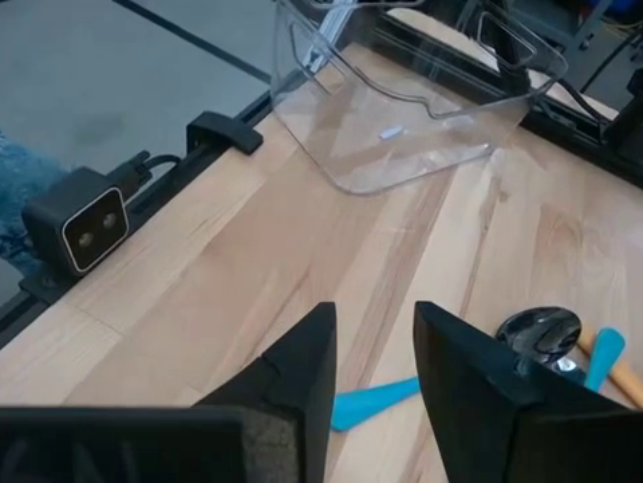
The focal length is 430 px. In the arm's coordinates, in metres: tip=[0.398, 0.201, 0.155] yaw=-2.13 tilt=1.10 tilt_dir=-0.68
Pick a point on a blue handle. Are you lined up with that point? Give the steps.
Blue handle: at (378, 400)
Where the gripper would land if it went straight down: (281, 475)
Error right in the image ≈ 0.056 m
Error up in the image ≈ 0.044 m
Image right, in the arm's axes = (cos(yaw), sin(yaw)) = (cos(-2.13), sin(-2.13)) = (-0.531, -0.848)
Image up, in the arm's axes = (-sin(yaw), cos(yaw)) = (0.848, -0.531)
Move = error right · image right + error up · image up = 0.056 · (-0.531, -0.848) + 0.044 · (0.848, -0.531) = (0.008, -0.071) m
Target = tip + move = (0.398, 0.201) + (0.008, -0.071) = (0.406, 0.130) m
Distance to move = √(0.008² + (-0.071)²) = 0.071 m
Lined up (within 0.02 m)? 0.071 ≥ 0.02, so no
